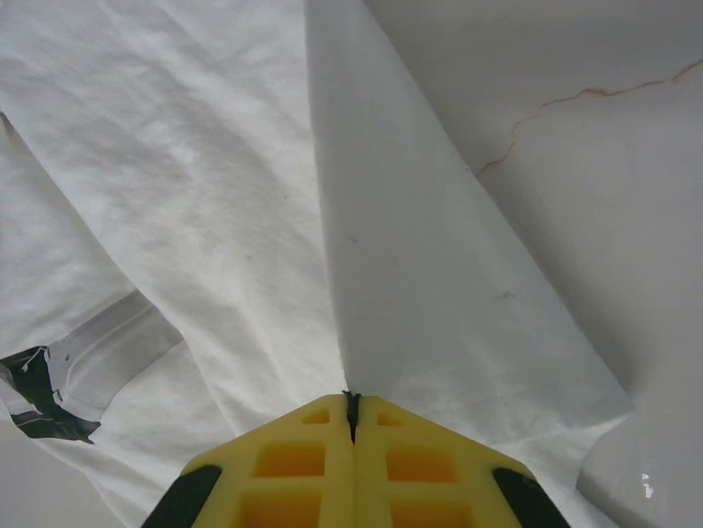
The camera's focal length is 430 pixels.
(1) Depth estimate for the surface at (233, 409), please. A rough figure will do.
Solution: It's 21 cm away.
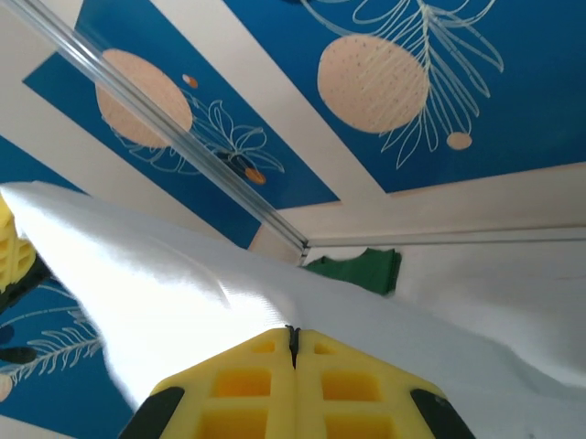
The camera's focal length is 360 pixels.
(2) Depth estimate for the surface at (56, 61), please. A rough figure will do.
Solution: It's 73 cm away.
